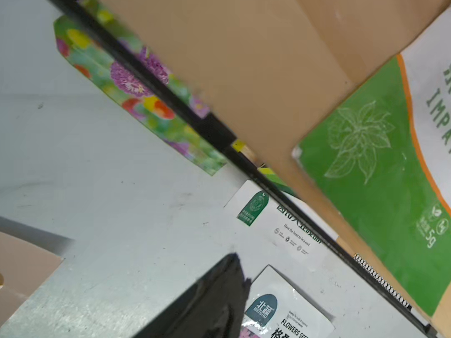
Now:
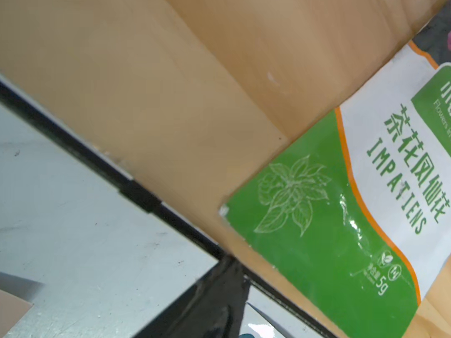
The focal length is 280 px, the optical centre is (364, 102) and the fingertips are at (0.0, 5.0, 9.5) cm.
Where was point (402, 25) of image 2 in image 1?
out of view
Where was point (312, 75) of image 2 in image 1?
[381, 16]
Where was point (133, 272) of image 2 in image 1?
[160, 231]
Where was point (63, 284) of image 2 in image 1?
[91, 241]
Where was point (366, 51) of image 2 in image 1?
out of view
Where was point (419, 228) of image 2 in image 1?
out of view
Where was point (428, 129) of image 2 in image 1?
out of view
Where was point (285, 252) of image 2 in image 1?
[350, 198]
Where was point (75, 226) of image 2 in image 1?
[102, 183]
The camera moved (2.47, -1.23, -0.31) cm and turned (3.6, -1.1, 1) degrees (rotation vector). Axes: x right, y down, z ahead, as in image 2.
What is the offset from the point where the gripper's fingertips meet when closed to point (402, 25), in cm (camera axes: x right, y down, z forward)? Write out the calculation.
Match in image 1: out of view, so can't triangulate
Depth by eye ≈ 12.3 cm
Right of the camera ≈ 1.7 cm
Down from the camera ≈ -3.2 cm
Offset = (right, down, depth) - fingertips = (1.7, -3.2, 12.3) - (0.0, 5.0, 9.5) = (1.7, -8.2, 2.8) cm
Between the fingers? no
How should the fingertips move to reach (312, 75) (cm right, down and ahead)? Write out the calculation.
Match in image 1: (381, 16)
Lens distortion: small
Corrected for the turn = (381, 16) rotated by (-3.6, 1.1, -1) degrees = (385, 34)
Disparity in x = 385 - 312 = 73 px
Pixels from centre = 385 - 364 = 21 px
Depth = (focal length · move right - pixels from centre · move ahead) / disparity = (280 · 2.47 - 21 · (-0.31)) / 73 = (691.6 - (-6.51)) / 73 = 698.11 / 73 = 9.6 cm
Right of the camera = (x - centre x) · depth / focal length = (312 - 364) · 9.6 / 280 = -1.8 cm
Down from the camera = (y - centre y) · depth / focal length = (75 - 102) · 9.6 / 280 = -0.9 cm
Offset = (right, down, depth) - fingertips = (-1.8, -0.9, 9.6) - (0.0, 5.0, 9.5) = (-1.8, -5.9, 0.1) cm
Between the fingers? no
